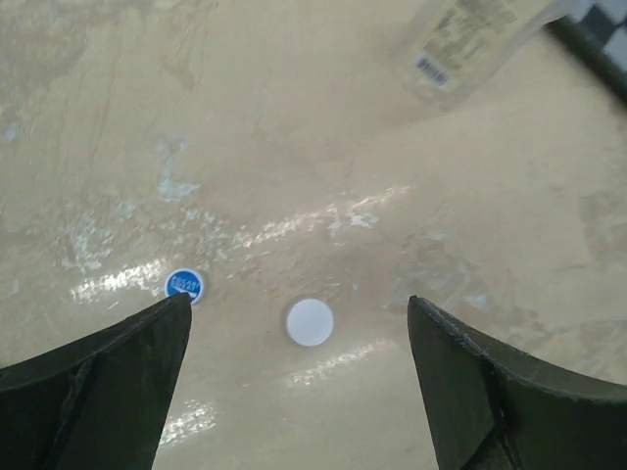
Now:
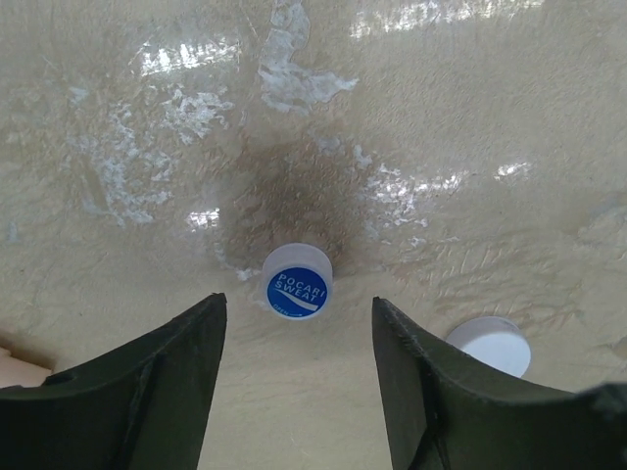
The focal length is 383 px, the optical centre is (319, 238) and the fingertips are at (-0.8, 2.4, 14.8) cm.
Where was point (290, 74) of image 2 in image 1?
[169, 186]
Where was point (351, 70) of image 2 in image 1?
[197, 180]
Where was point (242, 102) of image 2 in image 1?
[148, 200]
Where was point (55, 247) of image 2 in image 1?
[40, 291]
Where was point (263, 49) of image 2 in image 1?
[156, 177]
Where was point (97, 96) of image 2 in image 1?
[77, 206]
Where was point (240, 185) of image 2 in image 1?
[149, 239]
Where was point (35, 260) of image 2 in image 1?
[26, 303]
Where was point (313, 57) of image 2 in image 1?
[179, 178]
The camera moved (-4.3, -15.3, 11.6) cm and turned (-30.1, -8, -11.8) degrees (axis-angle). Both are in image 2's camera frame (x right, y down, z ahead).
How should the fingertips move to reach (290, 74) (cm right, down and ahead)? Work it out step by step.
Match in image 1: (169, 186)
Lens distortion: small
With the camera's turn undone = (169, 186) rotated by (30.1, 8, 11.8) degrees = (238, -84)
Disparity in y = -84 - 74 = -158 px
Pixels from centre = -84 - 238 = -322 px
Depth = (focal length * move down - pixels from centre * move ahead) / disparity = (383 * (-15.3) - (-322) * 11.6) / (-158) = (-5859.9 - (-3735.2)) / (-158) = -2124.7 / (-158) = 13.4 cm
Right of the camera = (x - centre x) * depth / focal length = (290 - 319) * 13.4 / 383 = -1.0 cm
Down from the camera = (y - centre y) * depth / focal length = (74 - 238) * 13.4 / 383 = -5.7 cm
From the fingertips = (right, down, depth) - fingertips = (-1.0, -5.7, 13.4) - (-0.8, 2.4, 14.8) = (-0.2, -8.1, -1.4) cm
Is that point where the fingertips would close? no
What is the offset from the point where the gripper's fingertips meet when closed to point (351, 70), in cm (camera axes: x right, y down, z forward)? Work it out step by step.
Match in image 1: (197, 180)
Lens distortion: small
With the camera's turn undone = (197, 180) rotated by (30.1, 8, 11.8) degrees = (271, -87)
Disparity in y = -87 - 70 = -157 px
Pixels from centre = -87 - 238 = -325 px
Depth = (focal length * move down - pixels from centre * move ahead) / disparity = (383 * (-15.3) - (-325) * 11.6) / (-157) = (-5859.9 - (-3770)) / (-157) = -2089.9 / (-157) = 13.3 cm
Right of the camera = (x - centre x) * depth / focal length = (351 - 319) * 13.3 / 383 = 1.1 cm
Down from the camera = (y - centre y) * depth / focal length = (70 - 238) * 13.3 / 383 = -5.8 cm
From the fingertips = (right, down, depth) - fingertips = (1.1, -5.8, 13.3) - (-0.8, 2.4, 14.8) = (1.9, -8.2, -1.5) cm
Is that point where the fingertips would close? no
